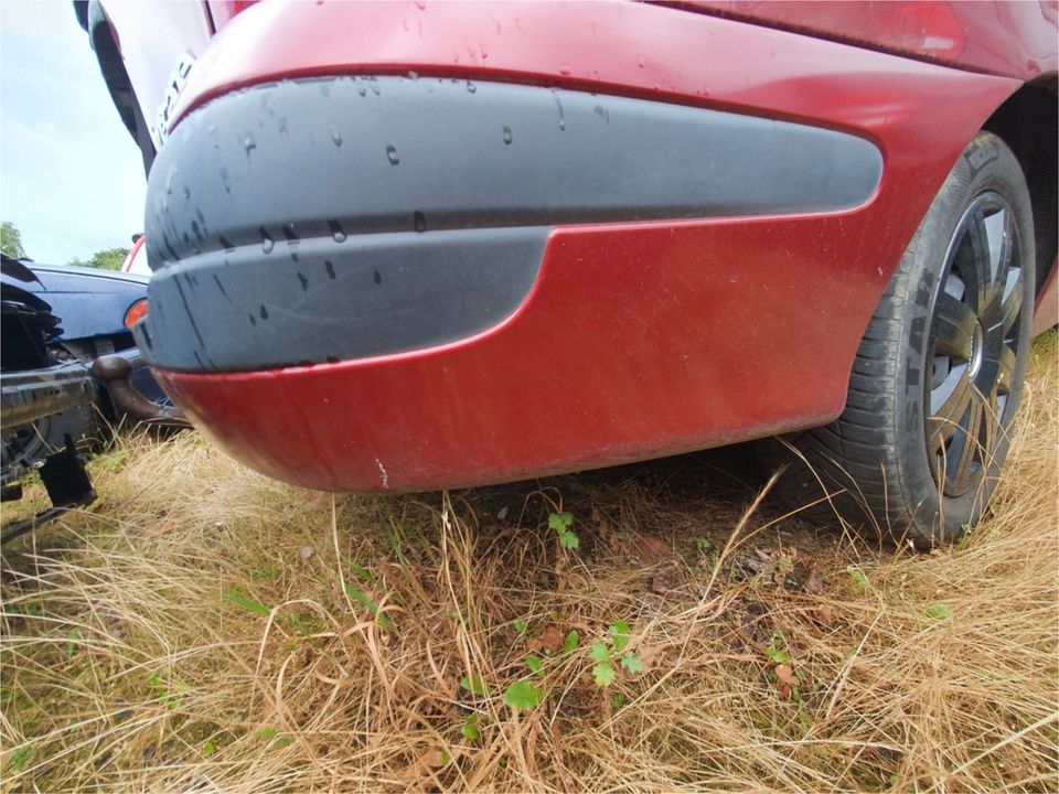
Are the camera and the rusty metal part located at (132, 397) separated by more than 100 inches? No
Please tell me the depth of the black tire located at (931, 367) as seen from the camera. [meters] It's roughly 0.869 meters from the lens.
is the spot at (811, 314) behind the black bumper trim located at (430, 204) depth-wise Yes
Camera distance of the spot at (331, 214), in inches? The spot at (331, 214) sits about 21.3 inches away.
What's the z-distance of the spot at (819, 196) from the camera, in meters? Approximately 0.672 meters.
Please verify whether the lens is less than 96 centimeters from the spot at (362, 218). Yes
